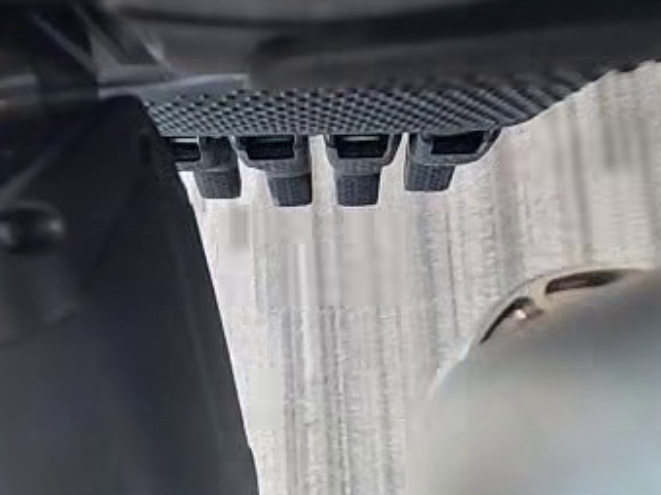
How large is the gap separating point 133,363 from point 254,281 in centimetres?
75.2

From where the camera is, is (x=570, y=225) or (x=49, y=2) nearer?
(x=49, y=2)

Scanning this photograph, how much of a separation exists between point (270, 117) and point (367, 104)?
0.043 ft

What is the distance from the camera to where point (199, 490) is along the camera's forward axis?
0.203ft

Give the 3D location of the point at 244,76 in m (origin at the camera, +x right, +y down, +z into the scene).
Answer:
(-0.008, -0.016, 0.057)

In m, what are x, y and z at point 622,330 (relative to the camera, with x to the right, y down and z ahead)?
(0.055, 0.016, 0.115)

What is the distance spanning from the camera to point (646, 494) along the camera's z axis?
91mm

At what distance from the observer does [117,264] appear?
0.165 ft

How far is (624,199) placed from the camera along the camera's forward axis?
0.614 metres

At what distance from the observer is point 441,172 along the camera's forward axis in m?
0.141

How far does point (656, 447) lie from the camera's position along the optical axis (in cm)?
9.5

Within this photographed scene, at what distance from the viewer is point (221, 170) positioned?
125 millimetres

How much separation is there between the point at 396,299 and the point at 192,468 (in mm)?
653

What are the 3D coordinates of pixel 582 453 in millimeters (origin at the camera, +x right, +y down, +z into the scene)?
(43, 36, 103)

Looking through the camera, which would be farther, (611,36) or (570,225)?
(570,225)

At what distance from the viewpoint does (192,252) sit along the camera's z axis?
0.067 m

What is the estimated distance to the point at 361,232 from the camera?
0.740 metres

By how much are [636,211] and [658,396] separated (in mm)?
568

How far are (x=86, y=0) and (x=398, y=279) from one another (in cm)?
67.1

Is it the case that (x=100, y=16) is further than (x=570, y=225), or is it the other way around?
(x=570, y=225)

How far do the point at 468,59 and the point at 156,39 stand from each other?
2.8 cm
